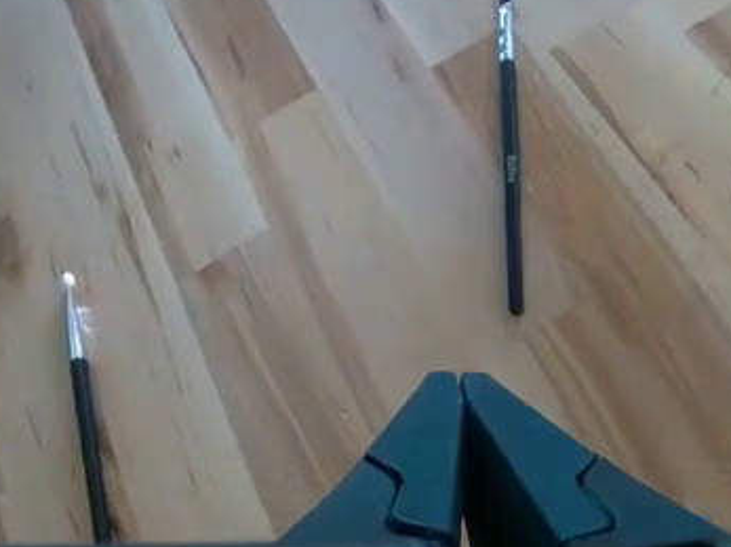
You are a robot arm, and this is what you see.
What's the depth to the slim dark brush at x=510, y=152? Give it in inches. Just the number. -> 10.2
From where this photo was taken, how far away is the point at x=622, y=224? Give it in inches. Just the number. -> 9.5
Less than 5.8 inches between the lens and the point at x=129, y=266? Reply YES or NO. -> NO
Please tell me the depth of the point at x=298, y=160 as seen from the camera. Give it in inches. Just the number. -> 11.2
